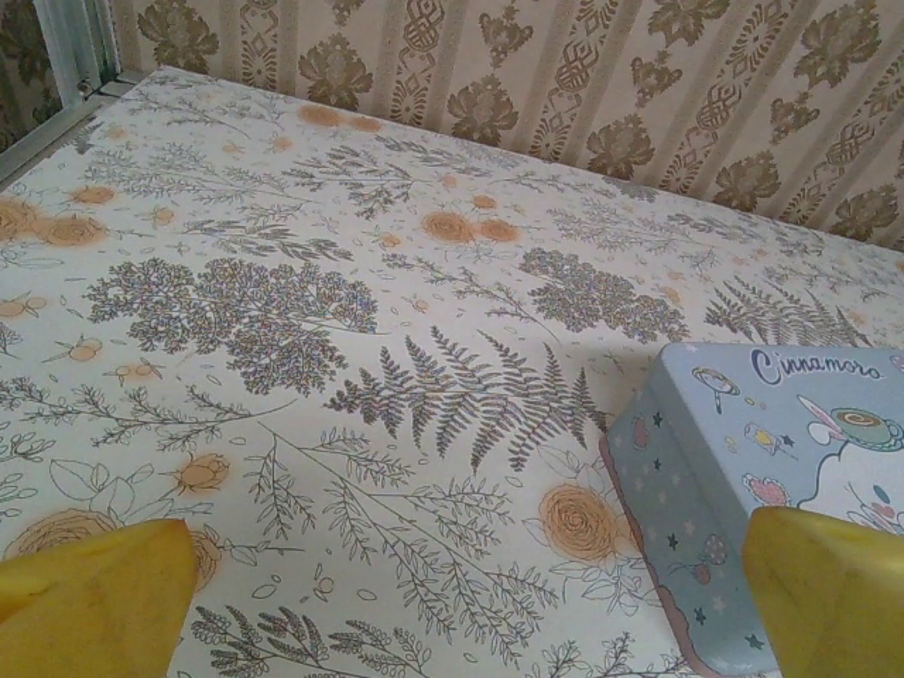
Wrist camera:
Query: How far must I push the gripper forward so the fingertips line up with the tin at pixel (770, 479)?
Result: Something like 101 millimeters.
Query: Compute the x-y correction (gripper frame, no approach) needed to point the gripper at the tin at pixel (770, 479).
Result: Go 122 millimeters right and 72 millimeters down.
